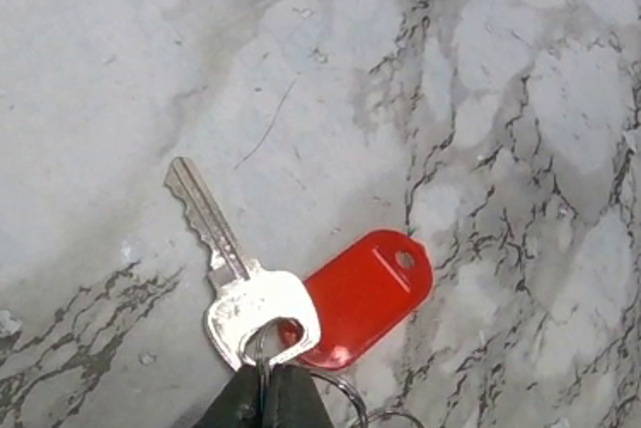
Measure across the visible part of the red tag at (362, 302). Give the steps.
Physical span ≈ 2.2 cm
Edges: (328, 263), (388, 333)
Apparent span = √((388 − 328)² + (333 − 263)²) = 92 px
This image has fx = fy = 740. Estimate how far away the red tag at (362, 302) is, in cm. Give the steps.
Distance from the camera = focal length × physical span ÷ apparent span = 740 × 2.2 ÷ 92 = 17.7 cm
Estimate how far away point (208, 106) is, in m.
0.180
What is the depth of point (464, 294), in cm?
20.3
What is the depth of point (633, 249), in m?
0.248
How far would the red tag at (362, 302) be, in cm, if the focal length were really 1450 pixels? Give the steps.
Distance from the camera = focal length × physical span ÷ apparent span = 1450 × 2.2 ÷ 92 = 34.7 cm
